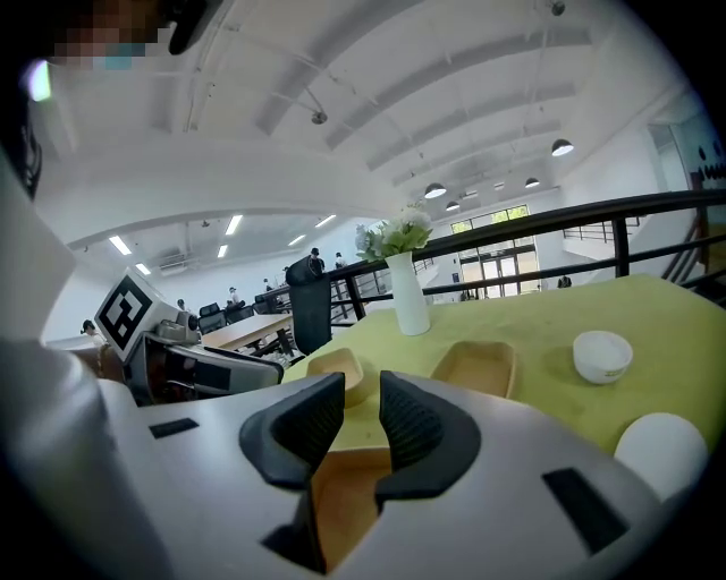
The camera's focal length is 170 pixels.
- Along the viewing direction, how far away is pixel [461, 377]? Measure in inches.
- ~10 in
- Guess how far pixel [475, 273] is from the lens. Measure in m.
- ~5.26 m
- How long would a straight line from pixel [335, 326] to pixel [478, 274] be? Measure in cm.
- ~583 cm
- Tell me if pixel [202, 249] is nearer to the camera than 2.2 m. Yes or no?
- no
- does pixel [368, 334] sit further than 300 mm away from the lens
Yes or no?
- yes
